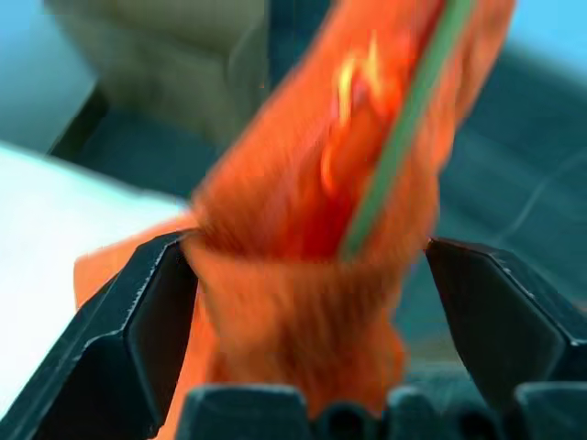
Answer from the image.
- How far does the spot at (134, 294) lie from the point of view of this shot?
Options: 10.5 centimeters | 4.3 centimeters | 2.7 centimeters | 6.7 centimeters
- 6.7 centimeters
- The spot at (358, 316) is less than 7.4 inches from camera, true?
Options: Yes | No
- Yes
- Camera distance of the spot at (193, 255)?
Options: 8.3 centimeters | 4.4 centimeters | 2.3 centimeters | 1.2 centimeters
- 8.3 centimeters
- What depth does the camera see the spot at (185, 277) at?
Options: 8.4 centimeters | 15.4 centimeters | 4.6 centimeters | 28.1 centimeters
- 8.4 centimeters
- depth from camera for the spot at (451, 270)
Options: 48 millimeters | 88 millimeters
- 88 millimeters
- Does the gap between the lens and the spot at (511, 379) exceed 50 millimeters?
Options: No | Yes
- Yes
